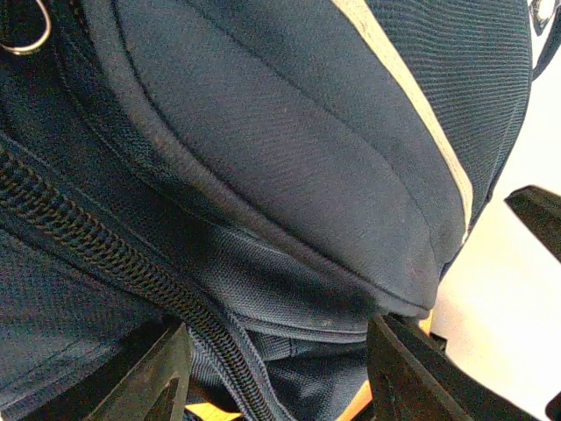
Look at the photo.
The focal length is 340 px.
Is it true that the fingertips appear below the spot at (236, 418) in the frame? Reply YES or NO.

NO

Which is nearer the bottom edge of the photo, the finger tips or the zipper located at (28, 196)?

the finger tips

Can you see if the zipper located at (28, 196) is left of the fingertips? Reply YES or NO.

YES

